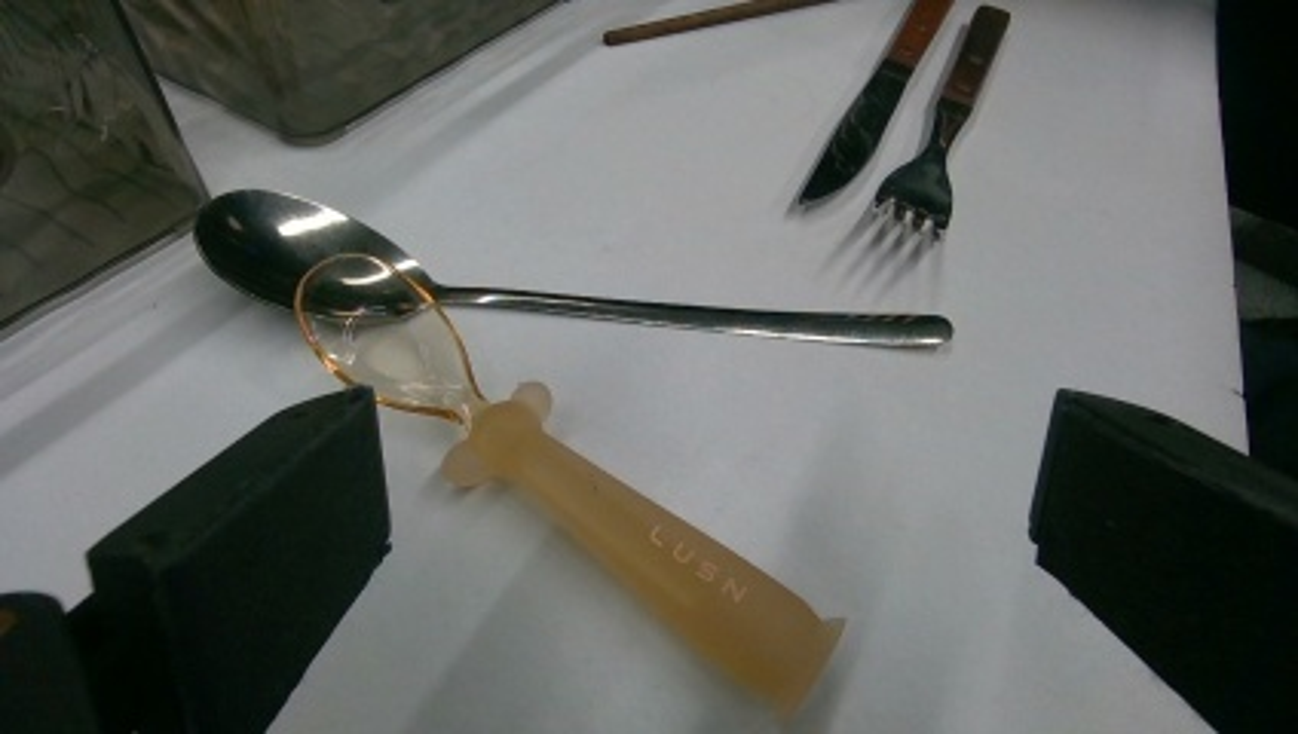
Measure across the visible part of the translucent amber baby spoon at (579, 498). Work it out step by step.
Physical size ≈ 13.0 cm
Opposite edges: (303, 278), (810, 683)
Size in the image = sqrt((810 - 303)^2 + (683 - 278)^2) = 649 px
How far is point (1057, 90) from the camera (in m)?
0.281
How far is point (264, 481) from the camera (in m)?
0.063
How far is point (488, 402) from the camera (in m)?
0.145
